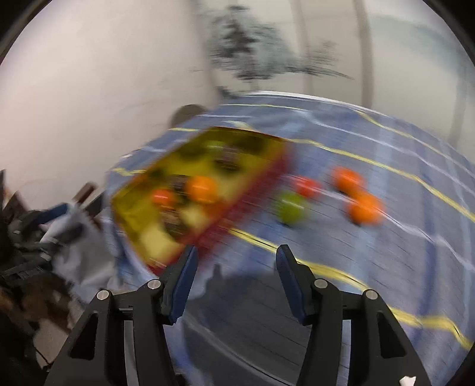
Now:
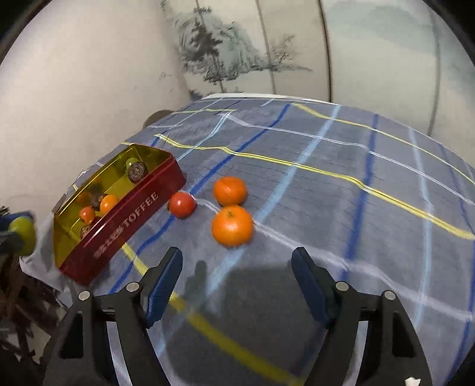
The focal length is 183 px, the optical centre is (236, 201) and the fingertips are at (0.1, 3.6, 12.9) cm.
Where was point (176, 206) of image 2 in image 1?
[304, 192]
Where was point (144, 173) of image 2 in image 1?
[240, 157]
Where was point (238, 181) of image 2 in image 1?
[355, 174]
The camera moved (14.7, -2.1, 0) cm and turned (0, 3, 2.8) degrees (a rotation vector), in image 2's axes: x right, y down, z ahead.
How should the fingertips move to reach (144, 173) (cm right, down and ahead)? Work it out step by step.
Match in image 1: (240, 157)
Lens distortion: too large to triangulate
Depth by eye ≈ 29.0 cm
Right of the camera ≈ -16.1 cm
Down from the camera ≈ -5.0 cm
From the fingertips = (right, down, depth) - fingertips = (-16.1, -5.0, 29.0) - (0.1, 3.6, 12.9) = (-16.2, -8.6, 16.1) cm
Would closing now pinch that exact spot? no
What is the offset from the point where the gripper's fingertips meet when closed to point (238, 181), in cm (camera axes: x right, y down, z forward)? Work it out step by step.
Match in image 1: (355, 174)
Lens distortion: too large to triangulate
Depth by eye ≈ 20.9 cm
Right of the camera = (x - centre x) × depth / focal length = (238 - 236) × 20.9 / 183 = 0.2 cm
Down from the camera = (y - centre y) × depth / focal length = (181 - 201) × 20.9 / 183 = -2.3 cm
From the fingertips = (right, down, depth) - fingertips = (0.2, -2.3, 20.9) - (0.1, 3.6, 12.9) = (0.1, -5.9, 8.0) cm
Would closing now pinch that exact spot? no
